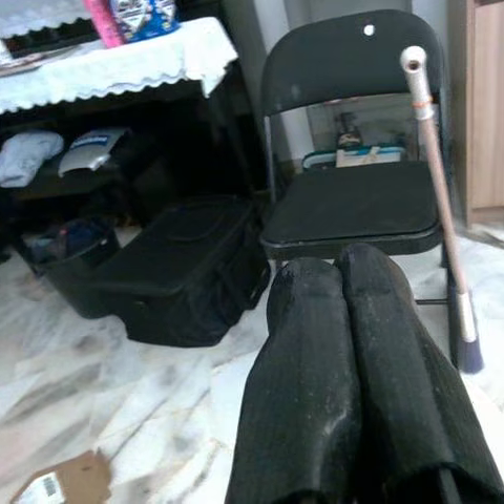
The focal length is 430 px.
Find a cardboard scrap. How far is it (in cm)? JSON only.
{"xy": [63, 483], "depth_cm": 96.6}
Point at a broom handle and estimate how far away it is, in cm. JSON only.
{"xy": [443, 201], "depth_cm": 76.0}
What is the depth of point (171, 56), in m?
1.180
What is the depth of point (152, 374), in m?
1.217
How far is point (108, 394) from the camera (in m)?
1.193
